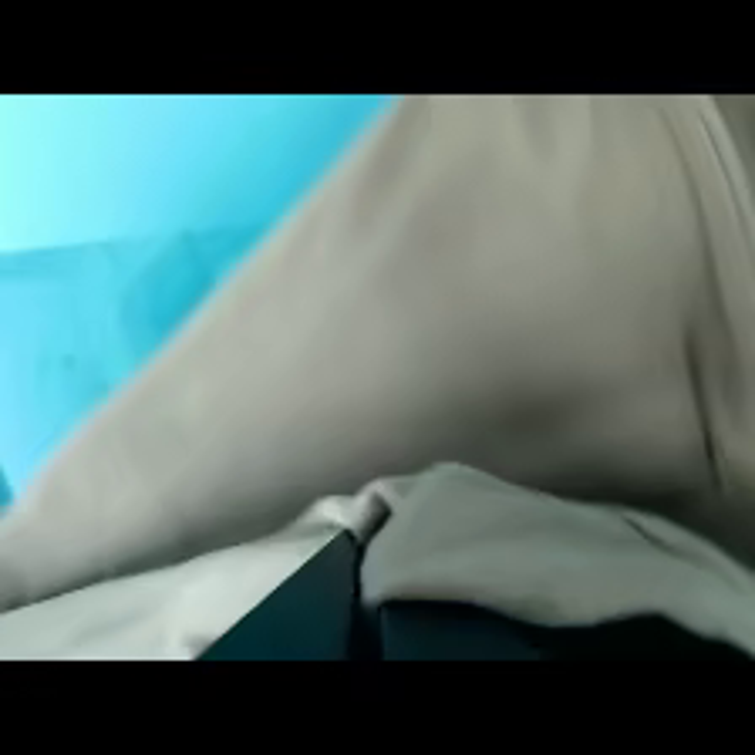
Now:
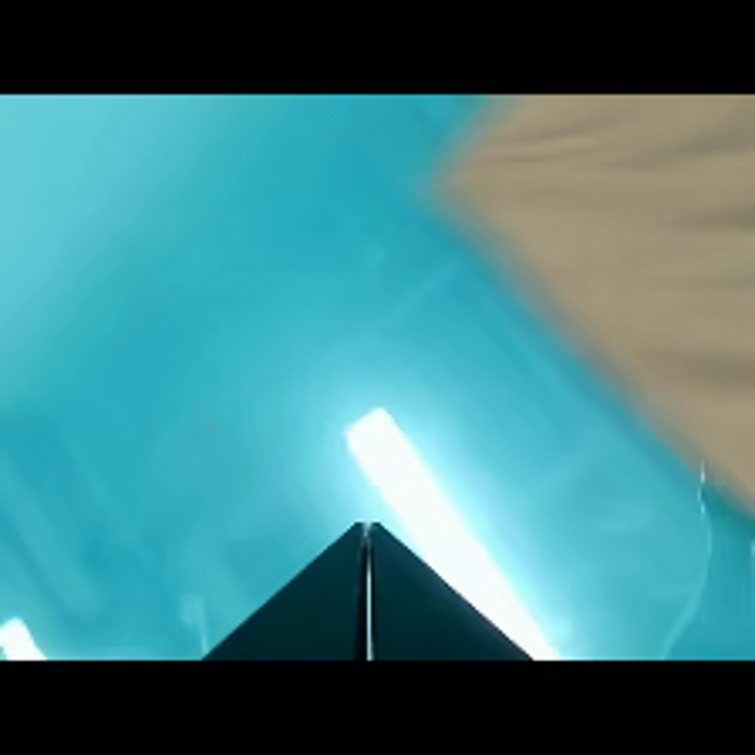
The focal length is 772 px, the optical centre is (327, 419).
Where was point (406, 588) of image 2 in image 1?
on the gripper
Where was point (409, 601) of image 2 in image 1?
on the gripper
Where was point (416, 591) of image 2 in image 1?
on the gripper
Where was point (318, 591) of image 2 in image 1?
on the gripper
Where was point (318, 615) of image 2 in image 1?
on the gripper
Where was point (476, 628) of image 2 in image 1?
on the gripper
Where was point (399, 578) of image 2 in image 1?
on the gripper
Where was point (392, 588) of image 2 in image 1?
on the gripper
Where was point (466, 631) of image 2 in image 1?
on the gripper
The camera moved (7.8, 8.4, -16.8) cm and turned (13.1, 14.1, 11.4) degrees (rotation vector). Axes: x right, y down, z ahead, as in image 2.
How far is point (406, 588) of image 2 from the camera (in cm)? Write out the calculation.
In image 1: it moves with the camera, so can't triangulate
Estimated depth ≈ 15.5 cm
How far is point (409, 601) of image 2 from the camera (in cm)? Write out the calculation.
In image 1: it moves with the camera, so can't triangulate
Estimated depth ≈ 14.8 cm
